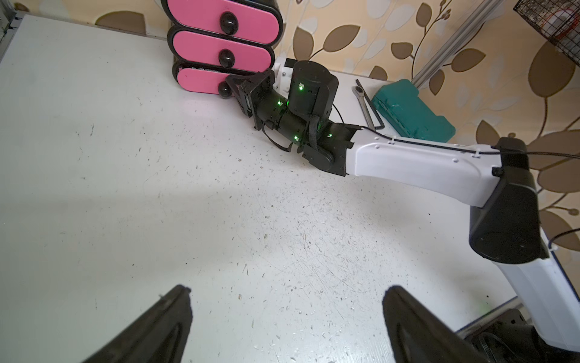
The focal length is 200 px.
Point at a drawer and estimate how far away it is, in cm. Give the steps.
Location: (244, 19)
Edges: (173, 22), (281, 22)
Apparent size = 281 − 173 = 108 px
Real size ≈ 18.1 cm
Distance = focal length × real size ÷ apparent size = 200 × 18.1 ÷ 108 = 33.5 cm
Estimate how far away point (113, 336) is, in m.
0.241
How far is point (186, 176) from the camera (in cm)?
35.5
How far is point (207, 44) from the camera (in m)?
0.370
